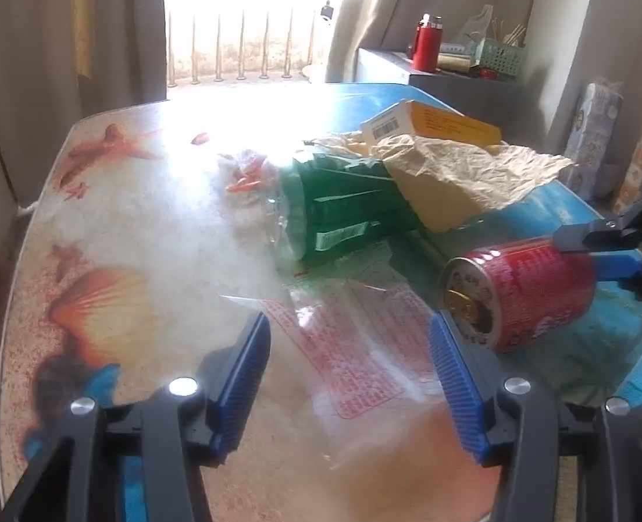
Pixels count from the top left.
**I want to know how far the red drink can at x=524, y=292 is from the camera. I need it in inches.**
Depth: 6.4 inches.

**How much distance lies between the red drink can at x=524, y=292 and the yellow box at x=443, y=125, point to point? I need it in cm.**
Around 16.6 centimeters, point to point.

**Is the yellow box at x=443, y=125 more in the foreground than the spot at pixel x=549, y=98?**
yes

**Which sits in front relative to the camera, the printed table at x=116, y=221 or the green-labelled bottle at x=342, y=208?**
the green-labelled bottle

